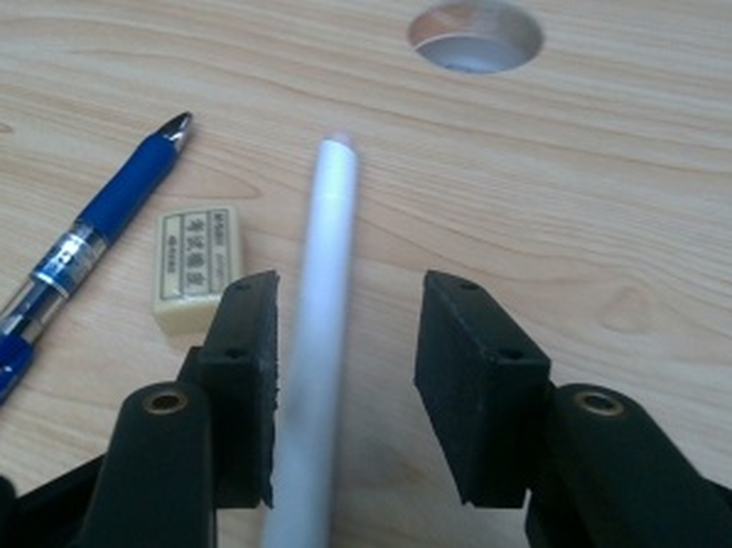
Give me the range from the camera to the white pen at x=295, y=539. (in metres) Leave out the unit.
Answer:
0.11
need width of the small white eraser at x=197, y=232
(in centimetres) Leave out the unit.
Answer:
2
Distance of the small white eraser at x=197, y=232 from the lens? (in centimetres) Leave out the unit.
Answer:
14
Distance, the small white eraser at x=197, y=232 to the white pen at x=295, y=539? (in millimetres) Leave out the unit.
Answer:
79
